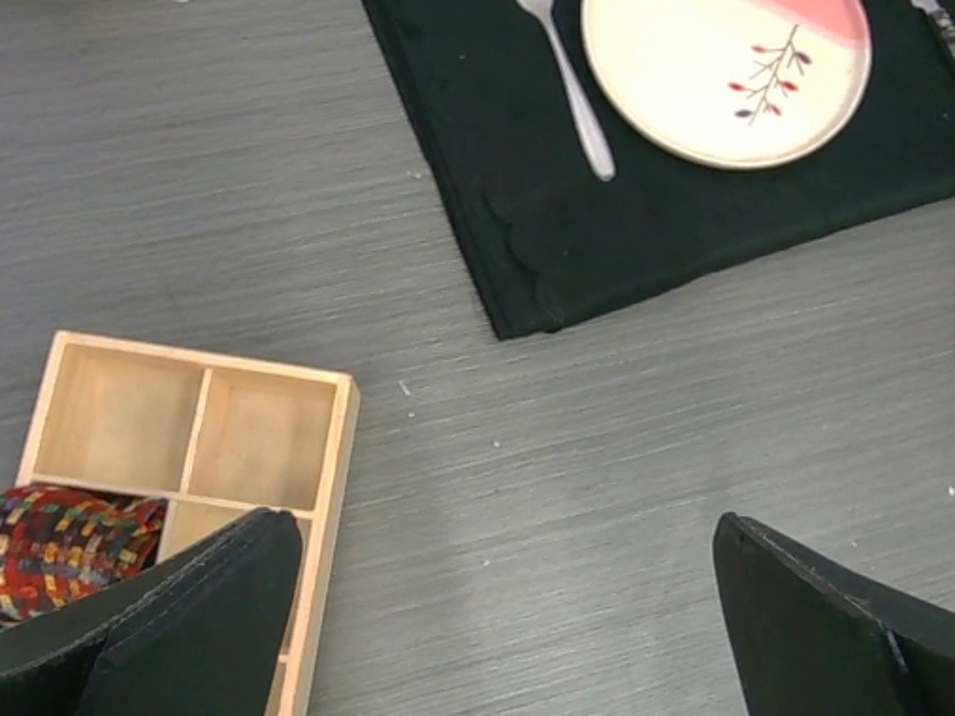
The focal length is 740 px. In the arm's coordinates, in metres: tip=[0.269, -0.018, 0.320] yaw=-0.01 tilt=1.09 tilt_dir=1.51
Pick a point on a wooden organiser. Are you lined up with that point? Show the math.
Wooden organiser: pixel (225, 436)
Where the gripper would land if lowered vertically: (465, 574)
Error right in the image: about -0.146 m
Error up in the image: about 0.082 m
Image right, in the arm's axes = (cos(yaw), sin(yaw)) = (cos(-0.01), sin(-0.01)) = (1.000, -0.010)
Image up, in the arm's axes = (-sin(yaw), cos(yaw)) = (0.010, 1.000)
Move = error right * image right + error up * image up = -0.146 * (1.000, -0.010) + 0.082 * (0.010, 1.000) = (-0.145, 0.083) m
New position = tip + move = (0.269, -0.018) + (-0.145, 0.083) = (0.124, 0.065) m
Length of the move = sqrt((-0.145)^2 + 0.083^2) = 0.167 m
Lined up (within 0.02 m)? 0.167 >= 0.02, so no
